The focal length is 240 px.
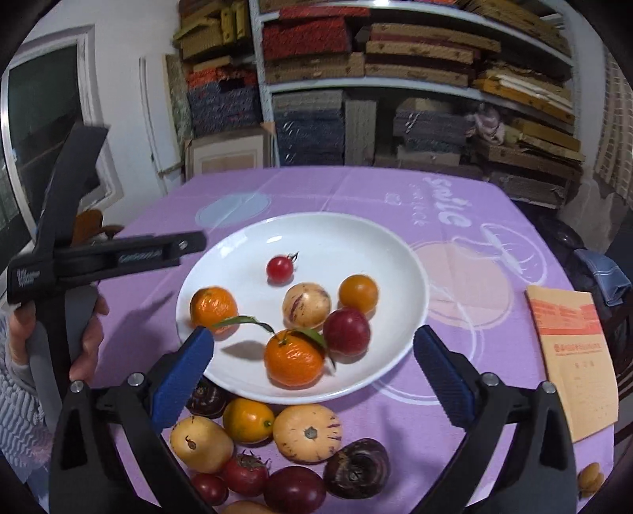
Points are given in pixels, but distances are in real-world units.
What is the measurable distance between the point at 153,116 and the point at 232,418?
1641 mm

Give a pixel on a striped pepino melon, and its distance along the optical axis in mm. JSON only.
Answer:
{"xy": [307, 305], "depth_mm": 205}

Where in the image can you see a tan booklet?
(574, 356)

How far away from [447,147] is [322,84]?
73.2 centimetres

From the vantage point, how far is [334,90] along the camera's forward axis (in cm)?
105.1

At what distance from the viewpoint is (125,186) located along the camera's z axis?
1045 millimetres

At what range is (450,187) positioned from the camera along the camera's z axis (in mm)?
492

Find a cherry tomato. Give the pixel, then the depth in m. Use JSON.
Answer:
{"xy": [280, 268], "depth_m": 0.265}

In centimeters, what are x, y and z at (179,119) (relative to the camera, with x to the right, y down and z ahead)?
(-89.9, -95.2, 125.3)

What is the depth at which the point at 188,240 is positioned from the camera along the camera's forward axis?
0.178m

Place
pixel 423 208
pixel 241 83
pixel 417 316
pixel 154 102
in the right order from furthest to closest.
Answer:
pixel 241 83, pixel 154 102, pixel 423 208, pixel 417 316

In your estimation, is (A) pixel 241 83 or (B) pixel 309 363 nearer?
(B) pixel 309 363

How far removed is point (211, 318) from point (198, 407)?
0.266ft

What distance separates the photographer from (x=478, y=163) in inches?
41.42

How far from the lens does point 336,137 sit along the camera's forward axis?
1201mm

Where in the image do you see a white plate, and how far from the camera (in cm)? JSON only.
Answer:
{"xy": [396, 253], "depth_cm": 26.7}

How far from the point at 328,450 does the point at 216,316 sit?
0.145 m

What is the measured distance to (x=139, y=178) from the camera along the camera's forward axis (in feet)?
3.689

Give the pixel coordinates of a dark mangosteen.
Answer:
(357,467)

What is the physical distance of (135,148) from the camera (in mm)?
1032

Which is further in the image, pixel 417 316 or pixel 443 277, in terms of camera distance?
pixel 443 277

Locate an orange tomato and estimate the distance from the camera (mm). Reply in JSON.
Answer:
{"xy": [358, 293], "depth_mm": 211}

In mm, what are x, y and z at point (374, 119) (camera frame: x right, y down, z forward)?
(326, -744, 1101)
